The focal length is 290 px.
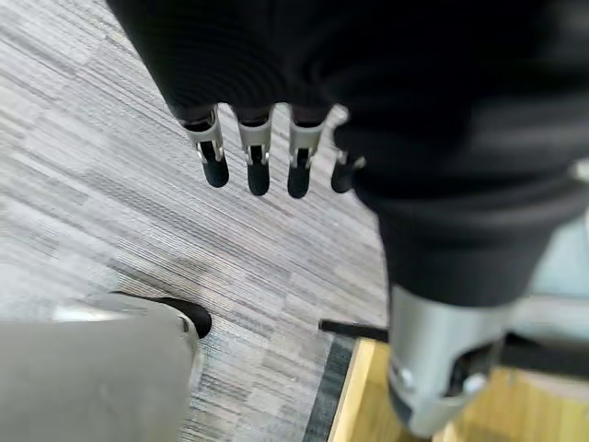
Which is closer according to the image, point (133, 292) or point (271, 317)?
point (133, 292)

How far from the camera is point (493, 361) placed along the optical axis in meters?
0.08

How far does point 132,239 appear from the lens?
0.47m

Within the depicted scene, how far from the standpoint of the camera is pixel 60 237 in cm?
44.0

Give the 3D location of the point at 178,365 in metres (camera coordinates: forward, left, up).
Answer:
(0.192, 0.082, -0.084)

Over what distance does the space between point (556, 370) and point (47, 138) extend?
0.69m

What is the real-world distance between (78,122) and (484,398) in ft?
2.27

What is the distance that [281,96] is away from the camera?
0.07 m

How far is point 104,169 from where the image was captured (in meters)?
0.47

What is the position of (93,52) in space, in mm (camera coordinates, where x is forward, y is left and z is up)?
(489, 355, 318)

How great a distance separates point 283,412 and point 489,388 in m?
0.34

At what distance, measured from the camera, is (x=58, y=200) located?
1.461 ft

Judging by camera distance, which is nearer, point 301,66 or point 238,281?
point 301,66

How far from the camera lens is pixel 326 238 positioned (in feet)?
1.99

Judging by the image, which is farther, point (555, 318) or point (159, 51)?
point (555, 318)

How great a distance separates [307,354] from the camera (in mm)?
551

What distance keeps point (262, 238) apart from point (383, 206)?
1.642 feet

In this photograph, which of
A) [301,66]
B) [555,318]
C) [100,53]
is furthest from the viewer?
[100,53]

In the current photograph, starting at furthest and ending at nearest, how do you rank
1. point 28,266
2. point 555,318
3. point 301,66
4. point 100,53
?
point 100,53, point 28,266, point 555,318, point 301,66

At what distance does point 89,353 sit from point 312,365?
46.4 cm

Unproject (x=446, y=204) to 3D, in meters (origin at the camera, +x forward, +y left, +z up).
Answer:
(0.054, -0.027, 0.006)

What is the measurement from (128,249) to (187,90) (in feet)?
1.55

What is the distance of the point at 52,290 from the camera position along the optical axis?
0.43 meters
